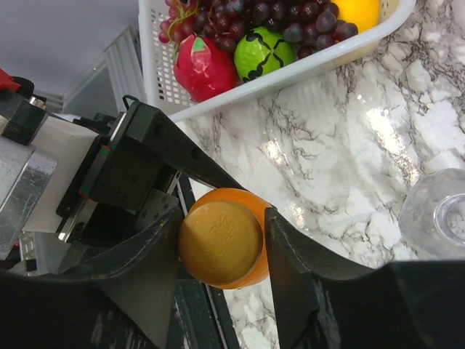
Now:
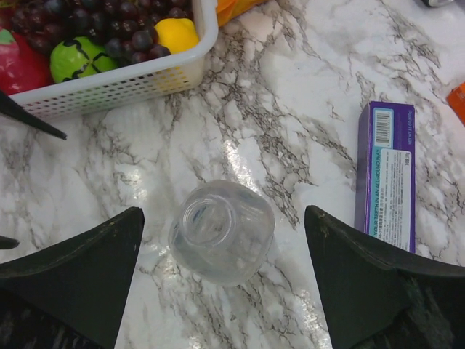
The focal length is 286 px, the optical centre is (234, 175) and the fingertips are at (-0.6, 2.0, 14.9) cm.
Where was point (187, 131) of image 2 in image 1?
[365, 101]
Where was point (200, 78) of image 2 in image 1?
[379, 42]
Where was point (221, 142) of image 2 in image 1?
[406, 109]
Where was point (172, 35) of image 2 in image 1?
[353, 4]
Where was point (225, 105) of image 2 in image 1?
[408, 67]
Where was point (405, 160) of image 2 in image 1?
out of view
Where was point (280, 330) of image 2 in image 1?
out of view
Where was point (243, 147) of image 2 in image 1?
[434, 113]
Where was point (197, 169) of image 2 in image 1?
[380, 140]
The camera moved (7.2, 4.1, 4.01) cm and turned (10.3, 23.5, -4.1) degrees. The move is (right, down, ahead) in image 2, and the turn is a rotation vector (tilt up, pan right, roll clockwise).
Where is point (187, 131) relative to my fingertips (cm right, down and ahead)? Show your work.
Same point in image 1: (365, 101)
Lens distortion: small
Without the rotation = (365, 101) rotated by (-10.3, -23.5, 4.1) degrees = (240, 163)
Shift in x = 240 - 187 = 53 px
Pixels from centre = 240 - 234 = 6 px
Depth = (focal length * move right - pixels from centre * move ahead) / shift = (286 * 7.2 - 6 * 4.01) / 53 = (2059.2 - 24.06) / 53 = 2035.14 / 53 = 38.4 cm
Right of the camera = (x - centre x) * depth / focal length = (187 - 234) * 38.4 / 286 = -6.3 cm
Down from the camera = (y - centre y) * depth / focal length = (131 - 175) * 38.4 / 286 = -5.9 cm
Offset = (right, down, depth) - fingertips = (-6.3, -5.9, 38.4) - (-0.6, 2.0, 14.9) = (-5.7, -7.9, 23.5) cm
Between the fingers? no
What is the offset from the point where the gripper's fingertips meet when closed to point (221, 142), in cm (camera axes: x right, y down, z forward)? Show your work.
Same point in image 1: (406, 109)
Lens distortion: small
Without the rotation = (406, 109) rotated by (-10.3, -23.5, 4.1) degrees = (272, 174)
Shift in x = 272 - 221 = 51 px
Pixels from centre = 272 - 234 = 38 px
Depth = (focal length * move right - pixels from centre * move ahead) / shift = (286 * 7.2 - 38 * 4.01) / 51 = (2059.2 - 152.38) / 51 = 1906.82 / 51 = 37.4 cm
Right of the camera = (x - centre x) * depth / focal length = (221 - 234) * 37.4 / 286 = -1.7 cm
Down from the camera = (y - centre y) * depth / focal length = (142 - 175) * 37.4 / 286 = -4.3 cm
Offset = (right, down, depth) - fingertips = (-1.7, -4.3, 37.4) - (-0.6, 2.0, 14.9) = (-1.1, -6.3, 22.5) cm
Between the fingers? no
